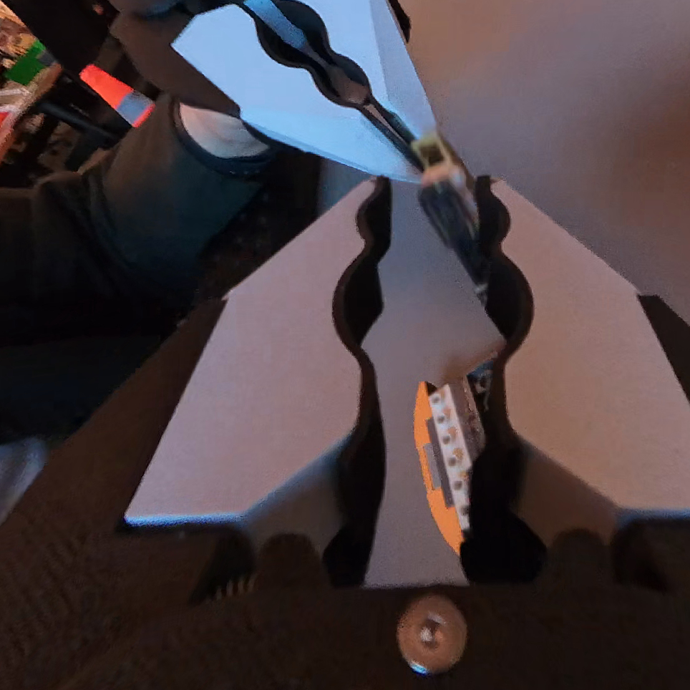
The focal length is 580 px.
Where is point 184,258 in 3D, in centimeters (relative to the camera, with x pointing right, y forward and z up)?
(-10.1, 39.8, 6.2)

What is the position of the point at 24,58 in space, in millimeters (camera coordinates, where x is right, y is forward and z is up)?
(-1505, 2835, 1403)

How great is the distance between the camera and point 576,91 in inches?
9.26

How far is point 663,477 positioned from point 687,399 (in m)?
0.01

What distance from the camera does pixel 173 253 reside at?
394 millimetres

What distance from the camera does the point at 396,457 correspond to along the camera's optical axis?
23.3cm

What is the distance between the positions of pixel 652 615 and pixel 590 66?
0.25 meters

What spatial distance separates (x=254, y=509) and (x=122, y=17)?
200 millimetres

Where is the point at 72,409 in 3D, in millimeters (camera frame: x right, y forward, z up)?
(-146, 365, -29)

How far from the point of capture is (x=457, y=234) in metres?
0.15

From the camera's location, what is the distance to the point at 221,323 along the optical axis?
0.314 ft

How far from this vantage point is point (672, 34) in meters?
0.21

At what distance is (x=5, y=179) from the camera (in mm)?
2719

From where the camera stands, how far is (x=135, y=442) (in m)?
0.08

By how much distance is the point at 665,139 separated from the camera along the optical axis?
0.19 m

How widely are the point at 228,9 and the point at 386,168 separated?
0.267ft
